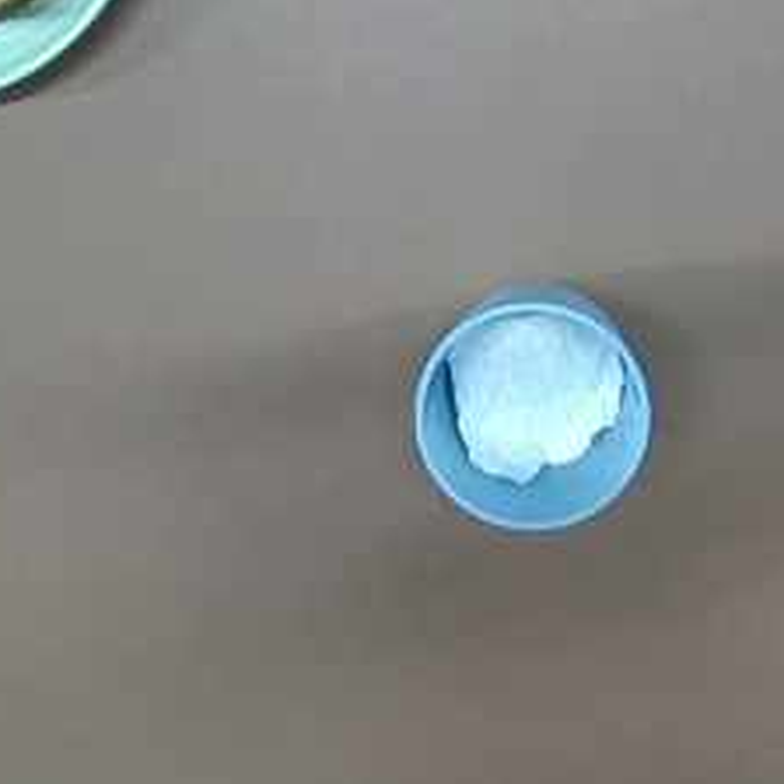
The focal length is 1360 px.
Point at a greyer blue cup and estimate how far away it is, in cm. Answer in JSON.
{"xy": [579, 488], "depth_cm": 49.4}
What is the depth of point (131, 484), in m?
0.563
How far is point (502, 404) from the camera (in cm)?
50.1
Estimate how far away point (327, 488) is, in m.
0.565
